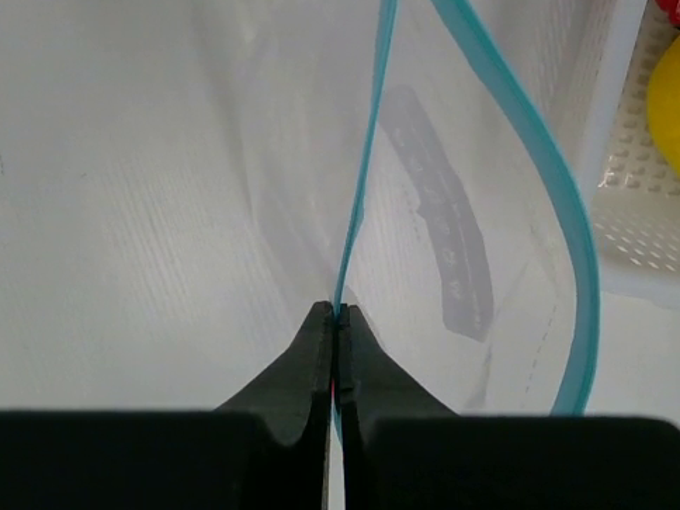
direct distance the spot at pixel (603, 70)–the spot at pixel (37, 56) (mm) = 300
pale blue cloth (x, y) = Not in this picture
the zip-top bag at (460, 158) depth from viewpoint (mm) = 350
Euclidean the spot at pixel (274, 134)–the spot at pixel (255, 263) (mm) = 84
